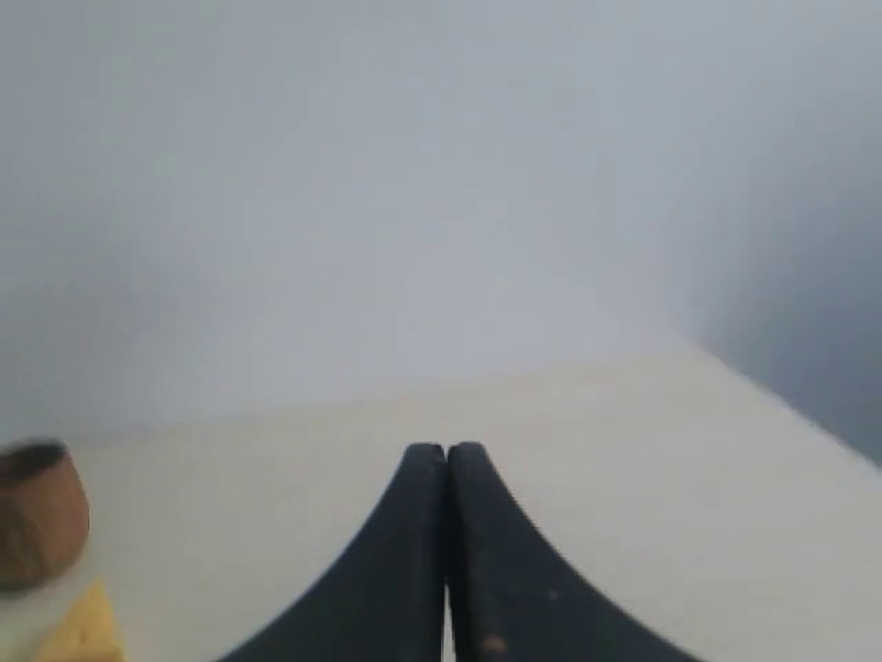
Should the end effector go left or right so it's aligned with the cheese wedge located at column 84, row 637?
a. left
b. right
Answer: a. left
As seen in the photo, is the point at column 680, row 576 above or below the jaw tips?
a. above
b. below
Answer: b. below
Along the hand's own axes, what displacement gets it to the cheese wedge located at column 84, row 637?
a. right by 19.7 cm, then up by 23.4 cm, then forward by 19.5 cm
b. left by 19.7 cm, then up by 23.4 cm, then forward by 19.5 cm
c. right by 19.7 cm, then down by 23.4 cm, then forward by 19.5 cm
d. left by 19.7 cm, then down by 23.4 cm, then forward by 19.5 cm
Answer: d. left by 19.7 cm, then down by 23.4 cm, then forward by 19.5 cm
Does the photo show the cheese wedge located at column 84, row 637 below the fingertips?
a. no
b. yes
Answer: b. yes
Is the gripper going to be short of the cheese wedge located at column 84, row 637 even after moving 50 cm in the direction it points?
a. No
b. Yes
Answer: a. No
